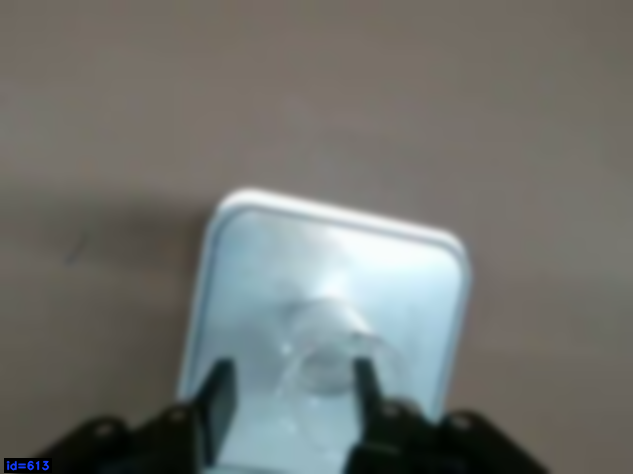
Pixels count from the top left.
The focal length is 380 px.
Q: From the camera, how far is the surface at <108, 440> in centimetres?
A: Along the camera's viewing axis, the surface at <108, 440> is 9.7 cm out.
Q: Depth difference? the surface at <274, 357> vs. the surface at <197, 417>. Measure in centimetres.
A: From the viewpoint, the surface at <274, 357> is farther than the surface at <197, 417> by approximately 9.6 cm.
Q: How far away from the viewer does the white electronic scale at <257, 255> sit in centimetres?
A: Along the camera's viewing axis, the white electronic scale at <257, 255> is 19.8 cm out.
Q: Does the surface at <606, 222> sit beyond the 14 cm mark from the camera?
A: Yes
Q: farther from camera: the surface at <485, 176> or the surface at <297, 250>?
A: Between the surface at <485, 176> and the surface at <297, 250>, the greater distance from the camera belongs to the surface at <485, 176>.
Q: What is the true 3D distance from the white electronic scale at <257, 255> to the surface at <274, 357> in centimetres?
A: The 3D distance between the white electronic scale at <257, 255> and the surface at <274, 357> comes to 5.5 cm.
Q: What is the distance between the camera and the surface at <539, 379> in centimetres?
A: Seen from the camera, the surface at <539, 379> lies at a depth of 25.3 cm.
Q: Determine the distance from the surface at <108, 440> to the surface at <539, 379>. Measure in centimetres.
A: Between the surface at <108, 440> and the surface at <539, 379>, the distance is 25.8 cm.
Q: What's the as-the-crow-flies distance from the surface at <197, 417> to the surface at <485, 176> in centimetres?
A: The actual distance between the surface at <197, 417> and the surface at <485, 176> is close to 21.0 cm.
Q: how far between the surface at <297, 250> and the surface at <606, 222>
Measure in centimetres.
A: The Euclidean distance from the surface at <297, 250> to the surface at <606, 222> measures 20.7 cm.
